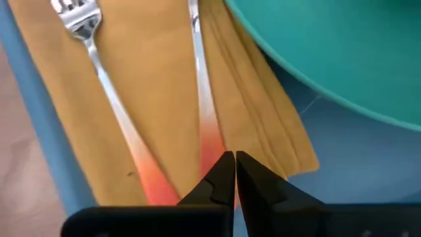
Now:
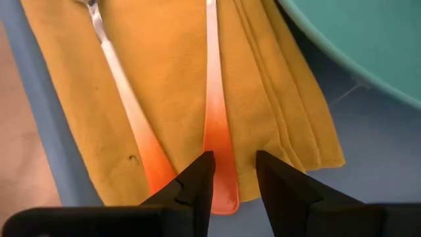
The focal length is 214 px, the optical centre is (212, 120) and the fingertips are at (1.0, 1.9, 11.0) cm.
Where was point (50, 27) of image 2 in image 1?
[52, 63]
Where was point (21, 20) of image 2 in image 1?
[24, 54]
